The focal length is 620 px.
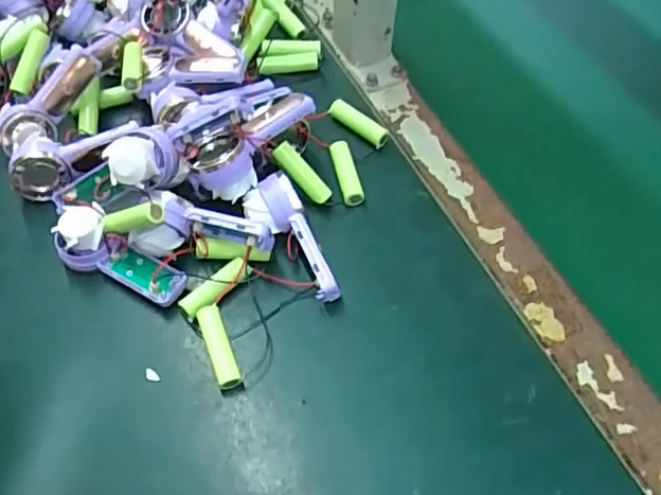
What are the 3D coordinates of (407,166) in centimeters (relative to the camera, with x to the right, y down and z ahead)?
(5.7, -5.9, 46.0)

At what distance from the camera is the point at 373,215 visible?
43.9 cm

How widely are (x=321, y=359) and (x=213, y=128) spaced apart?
16.9cm

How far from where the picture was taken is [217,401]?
0.36 metres

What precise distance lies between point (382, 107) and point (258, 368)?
236mm

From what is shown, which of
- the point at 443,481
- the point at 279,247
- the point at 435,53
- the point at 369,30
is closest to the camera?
the point at 443,481

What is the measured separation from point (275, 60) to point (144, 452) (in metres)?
0.32

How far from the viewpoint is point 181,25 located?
49.8 centimetres

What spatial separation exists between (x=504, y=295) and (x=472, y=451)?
108mm

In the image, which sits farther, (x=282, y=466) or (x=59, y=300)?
(x=59, y=300)

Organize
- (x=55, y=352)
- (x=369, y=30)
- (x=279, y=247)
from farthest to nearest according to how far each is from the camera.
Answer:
(x=369, y=30), (x=279, y=247), (x=55, y=352)

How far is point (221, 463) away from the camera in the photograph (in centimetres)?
34.2

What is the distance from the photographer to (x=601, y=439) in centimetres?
35.6

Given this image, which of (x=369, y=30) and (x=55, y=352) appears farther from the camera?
(x=369, y=30)

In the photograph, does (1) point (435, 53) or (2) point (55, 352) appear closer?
(2) point (55, 352)

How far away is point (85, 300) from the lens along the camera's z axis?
1.320 ft

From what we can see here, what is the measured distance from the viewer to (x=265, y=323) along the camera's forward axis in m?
0.39

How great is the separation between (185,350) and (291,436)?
8.3cm

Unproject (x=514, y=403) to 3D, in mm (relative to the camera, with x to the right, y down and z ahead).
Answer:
(104, 88, 355)

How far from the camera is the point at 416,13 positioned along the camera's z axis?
61.8cm

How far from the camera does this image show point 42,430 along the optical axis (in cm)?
35.3

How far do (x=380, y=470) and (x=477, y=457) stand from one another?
5.3 cm

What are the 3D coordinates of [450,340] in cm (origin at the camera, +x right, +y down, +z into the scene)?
(7.3, 5.6, 38.0)
